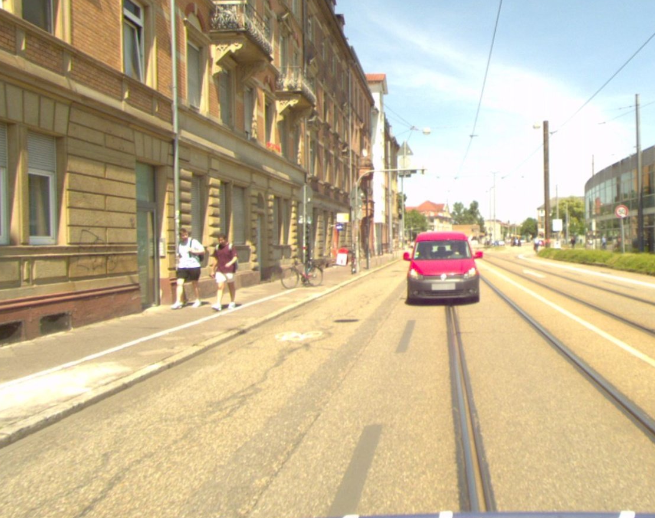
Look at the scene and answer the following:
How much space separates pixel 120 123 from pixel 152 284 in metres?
3.67

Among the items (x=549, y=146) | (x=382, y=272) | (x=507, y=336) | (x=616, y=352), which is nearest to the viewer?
(x=616, y=352)

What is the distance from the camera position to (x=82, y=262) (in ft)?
36.2

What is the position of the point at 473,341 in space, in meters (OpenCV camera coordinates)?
(2.45, 1.37, 8.57)

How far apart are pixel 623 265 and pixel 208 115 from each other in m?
18.3

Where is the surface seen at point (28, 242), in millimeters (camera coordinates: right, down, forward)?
(-4760, -286, 10307)

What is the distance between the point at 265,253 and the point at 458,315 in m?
11.1

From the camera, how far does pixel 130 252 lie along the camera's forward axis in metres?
12.5

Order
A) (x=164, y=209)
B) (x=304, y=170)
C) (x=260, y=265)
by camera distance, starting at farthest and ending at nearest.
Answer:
(x=304, y=170) > (x=260, y=265) > (x=164, y=209)

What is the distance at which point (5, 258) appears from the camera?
366 inches

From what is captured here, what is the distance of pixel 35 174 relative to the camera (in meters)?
10.2

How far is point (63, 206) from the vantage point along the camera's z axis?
34.7 ft

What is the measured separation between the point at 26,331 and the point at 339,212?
26.2m

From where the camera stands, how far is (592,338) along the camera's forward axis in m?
8.03

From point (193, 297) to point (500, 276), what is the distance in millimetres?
13394

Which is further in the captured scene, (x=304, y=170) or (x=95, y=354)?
(x=304, y=170)

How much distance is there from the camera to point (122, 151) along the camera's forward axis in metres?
12.2

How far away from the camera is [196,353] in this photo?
896 cm

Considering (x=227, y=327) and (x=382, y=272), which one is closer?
(x=227, y=327)

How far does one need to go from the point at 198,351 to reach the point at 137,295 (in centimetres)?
411

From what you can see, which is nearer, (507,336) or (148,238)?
(507,336)

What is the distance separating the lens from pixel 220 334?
10705 millimetres

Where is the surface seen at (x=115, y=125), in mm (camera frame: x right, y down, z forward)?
(-4011, -2689, 11906)
